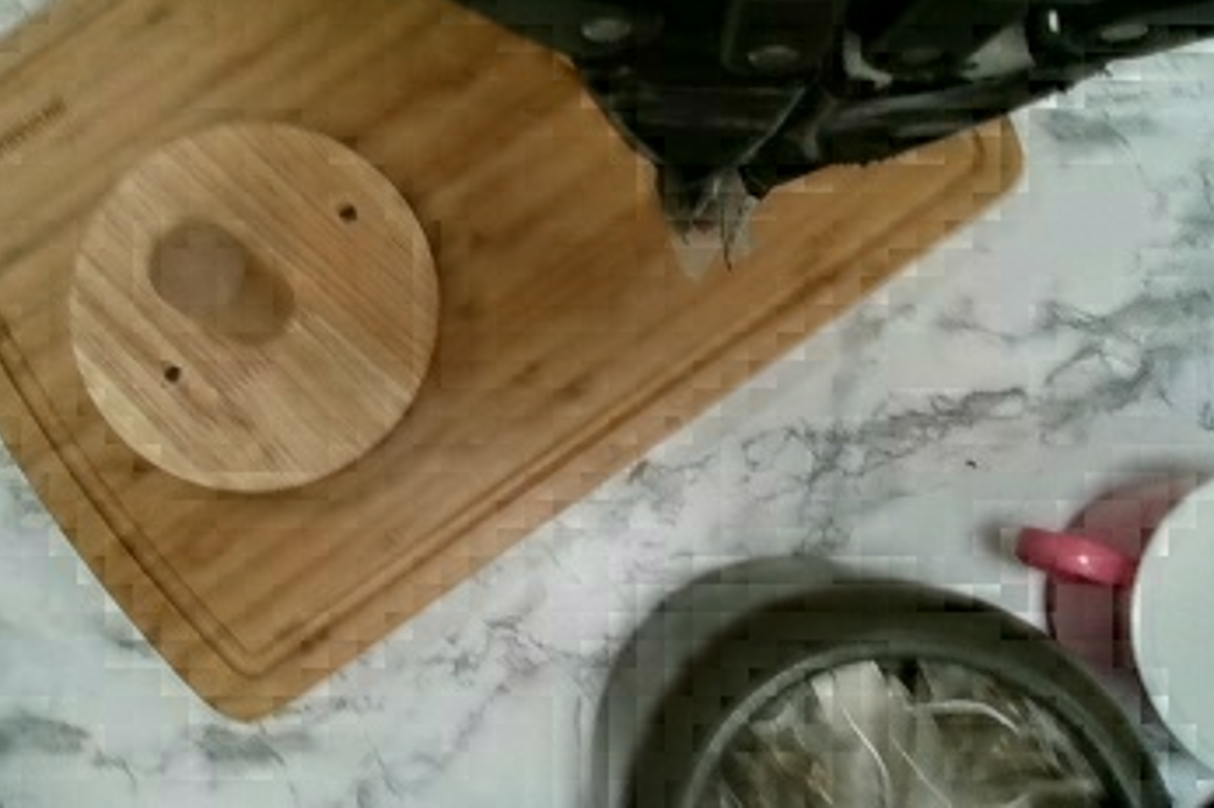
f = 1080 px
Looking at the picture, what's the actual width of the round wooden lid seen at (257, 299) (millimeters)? 141 mm
